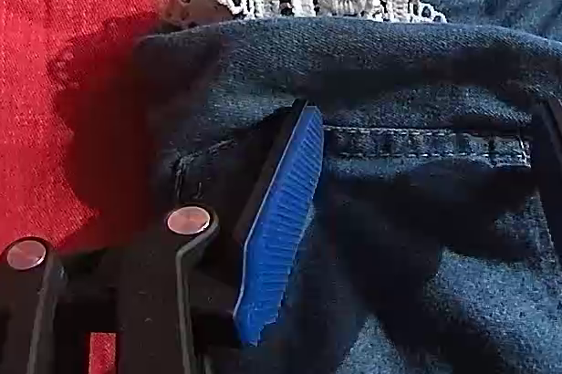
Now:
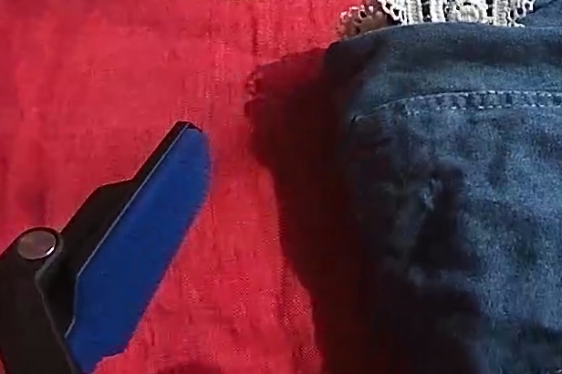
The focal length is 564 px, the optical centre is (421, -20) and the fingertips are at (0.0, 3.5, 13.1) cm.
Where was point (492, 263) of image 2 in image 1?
out of view
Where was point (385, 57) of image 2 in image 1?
[220, 74]
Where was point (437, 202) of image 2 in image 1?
[298, 303]
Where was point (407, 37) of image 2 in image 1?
[254, 44]
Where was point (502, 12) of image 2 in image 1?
out of view
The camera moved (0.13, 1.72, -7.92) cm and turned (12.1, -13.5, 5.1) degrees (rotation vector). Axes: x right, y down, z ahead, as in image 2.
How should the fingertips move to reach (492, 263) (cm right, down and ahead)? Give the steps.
In image 1: out of view, so can't triangulate
Depth: about 14.1 cm
Right of the camera: about 2.0 cm
Down from the camera: about 7.8 cm
Offset = (right, down, depth) - fingertips = (2.0, 7.8, 14.1) - (0.0, 3.5, 13.1) = (2.0, 4.3, 1.0) cm
Between the fingers? no
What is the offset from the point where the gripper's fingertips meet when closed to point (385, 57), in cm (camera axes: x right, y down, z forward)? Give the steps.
In image 1: (220, 74)
Lens distortion: large, but it mostly cancels out here
Corrected for the turn = (220, 74) rotated by (-12.1, 13.5, -5.1) degrees = (368, 207)
Disparity in y = 207 - 57 = 150 px
Pixels from centre = 207 - (-20) = 227 px
Depth = (focal length * move down - pixels from centre * move ahead) / disparity = (564 * 1.72 - 227 * (-7.92)) / 150 = (970.08 - (-1797.84)) / 150 = 2767.92 / 150 = 18.5 cm
Right of the camera = (x - centre x) * depth / focal length = (385 - 421) * 18.5 / 564 = -1.2 cm
Down from the camera = (y - centre y) * depth / focal length = (57 - (-20)) * 18.5 / 564 = 2.5 cm
Offset = (right, down, depth) - fingertips = (-1.2, 2.5, 18.5) - (0.0, 3.5, 13.1) = (-1.2, -1.0, 5.4) cm
Between the fingers? no
